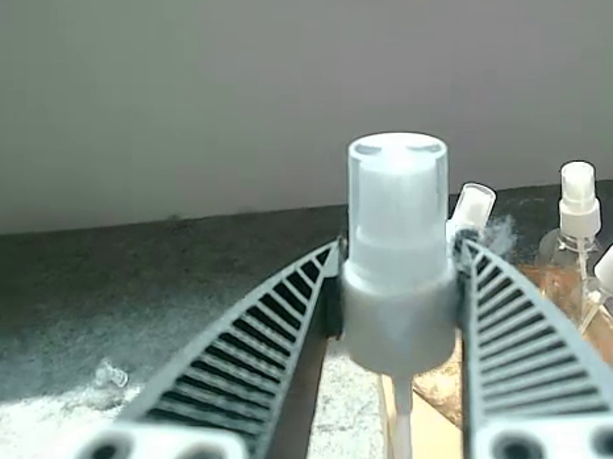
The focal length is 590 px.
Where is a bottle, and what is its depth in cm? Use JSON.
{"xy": [568, 250], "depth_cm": 35.6}
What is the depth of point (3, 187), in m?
0.461
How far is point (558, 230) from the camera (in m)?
0.365
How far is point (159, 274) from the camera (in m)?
0.456
